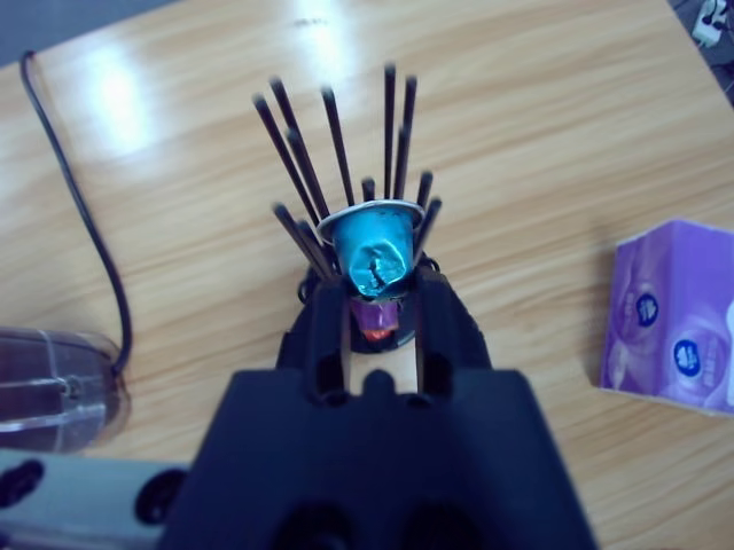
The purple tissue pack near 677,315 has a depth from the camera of 0.215 m.
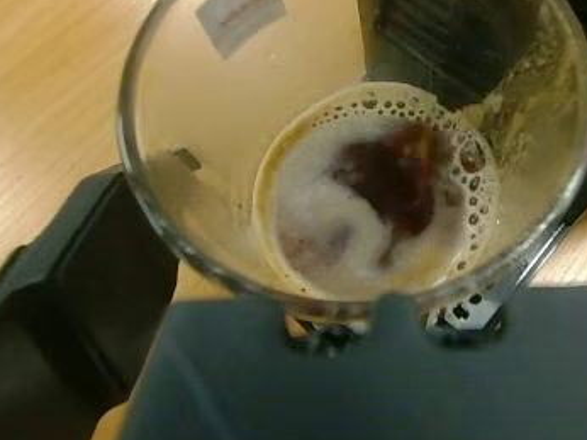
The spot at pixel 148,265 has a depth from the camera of 0.104 m.
